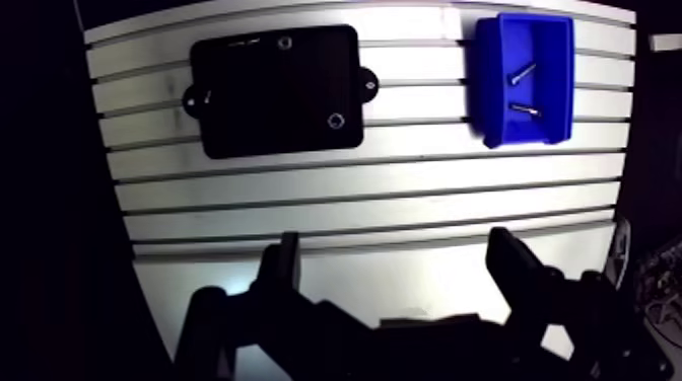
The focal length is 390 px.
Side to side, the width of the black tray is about 15.2 centimeters.
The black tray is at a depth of 45.8 centimeters.
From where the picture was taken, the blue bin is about 42.2 centimeters away.
